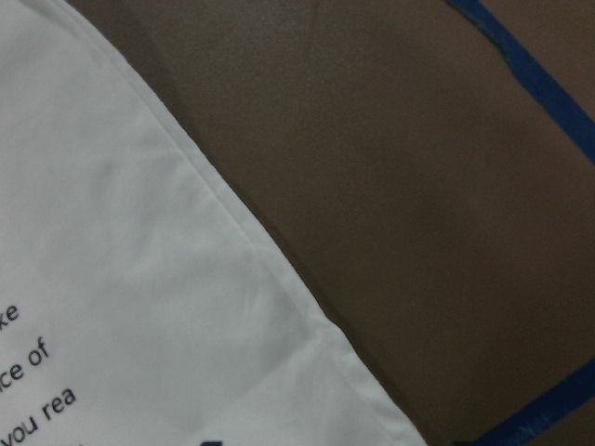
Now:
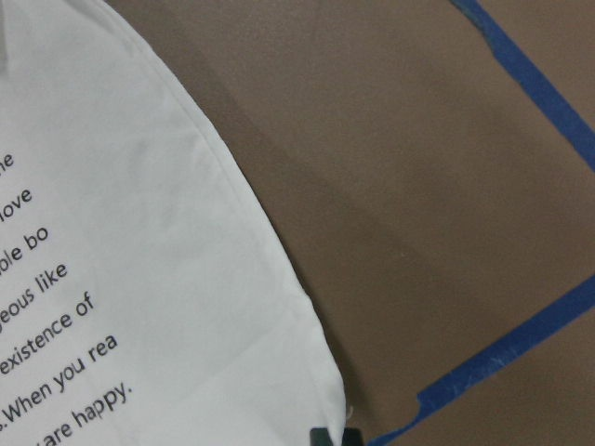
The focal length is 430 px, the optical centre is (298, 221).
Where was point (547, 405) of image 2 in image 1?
out of view
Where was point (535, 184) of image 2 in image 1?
[565, 222]
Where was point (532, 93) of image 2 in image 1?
[558, 118]
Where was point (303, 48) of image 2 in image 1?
[296, 65]
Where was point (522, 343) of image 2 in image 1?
[553, 409]
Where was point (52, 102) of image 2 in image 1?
[8, 122]
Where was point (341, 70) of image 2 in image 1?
[339, 89]
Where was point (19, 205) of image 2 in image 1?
out of view
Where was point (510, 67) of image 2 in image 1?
[533, 89]
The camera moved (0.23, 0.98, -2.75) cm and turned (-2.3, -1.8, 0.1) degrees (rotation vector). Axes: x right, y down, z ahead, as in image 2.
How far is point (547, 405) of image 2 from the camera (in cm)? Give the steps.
Match in image 1: out of view, so can't triangulate
Depth ≈ 17.6 cm
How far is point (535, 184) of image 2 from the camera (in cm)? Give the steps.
Match in image 1: (565, 222)
Lens distortion: small
With the camera's turn undone = (565, 222) rotated by (2.3, 1.8, -0.1) degrees = (584, 204)
Disparity in x = 584 - 535 = 49 px
Pixels from centre = 584 - 298 = 286 px
Depth = (focal length * move right - pixels from centre * move ahead) / disparity = (430 * 0.23 - 286 * (-2.75)) / 49 = (98.9 - (-786.5)) / 49 = 885.4 / 49 = 18.1 cm
